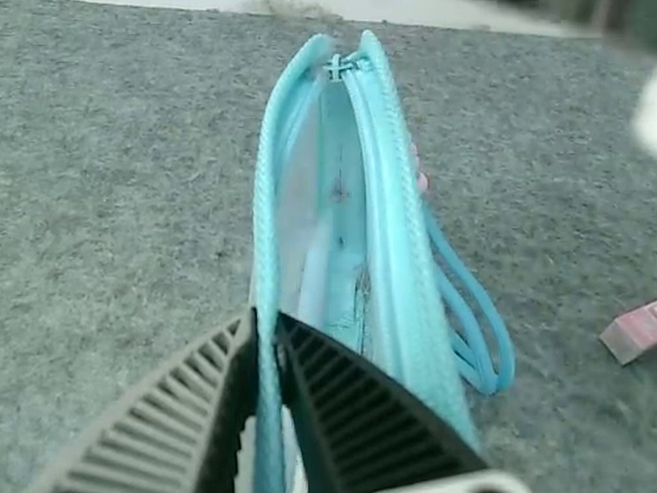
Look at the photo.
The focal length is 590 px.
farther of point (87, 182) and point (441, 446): point (87, 182)
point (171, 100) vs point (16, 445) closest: point (16, 445)
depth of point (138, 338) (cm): 33.4
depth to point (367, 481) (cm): 8.6
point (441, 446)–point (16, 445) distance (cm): 27.2
